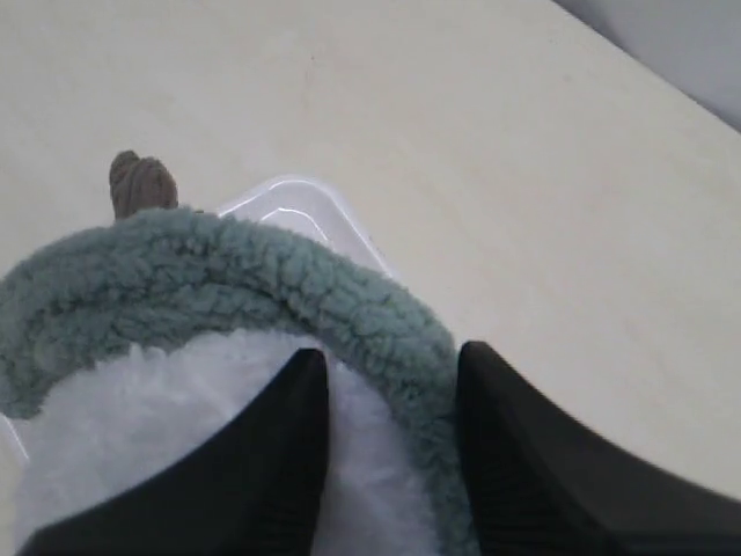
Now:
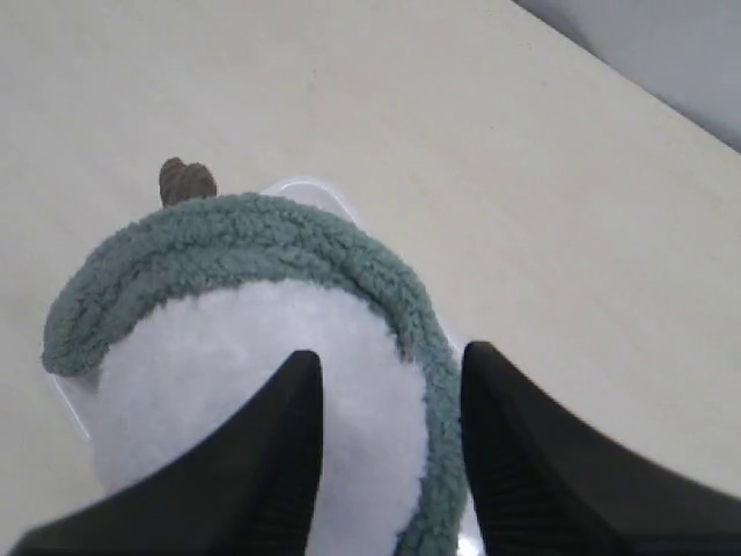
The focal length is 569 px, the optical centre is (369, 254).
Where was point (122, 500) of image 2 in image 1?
on the gripper
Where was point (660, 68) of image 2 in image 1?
[698, 67]
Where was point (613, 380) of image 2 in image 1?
[641, 419]
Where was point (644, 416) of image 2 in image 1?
[676, 462]
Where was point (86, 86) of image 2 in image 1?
[53, 67]
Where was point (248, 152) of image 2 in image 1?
[233, 147]
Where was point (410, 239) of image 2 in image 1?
[414, 250]
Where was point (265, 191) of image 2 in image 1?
[250, 192]
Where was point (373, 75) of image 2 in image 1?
[377, 65]
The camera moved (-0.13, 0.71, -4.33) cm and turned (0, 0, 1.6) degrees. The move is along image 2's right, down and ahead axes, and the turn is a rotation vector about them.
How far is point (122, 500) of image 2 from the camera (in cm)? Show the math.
Match in image 1: it moves with the camera, so can't triangulate
Depth ≈ 6.5 cm
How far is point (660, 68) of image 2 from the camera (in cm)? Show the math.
Match in image 1: (698, 67)
Lens distortion: small
With the camera's turn undone = (698, 67) rotated by (0, 0, -1.6) degrees = (693, 58)
Disparity in x = 693 - 660 = 33 px
Pixels from centre = 693 - 369 = 324 px
Depth = (focal length · move right - pixels from centre · move ahead) / disparity = (569 · (-0.13) - 324 · (-4.33)) / 33 = (-73.97 - (-1402.92)) / 33 = 1328.95 / 33 = 40.3 cm
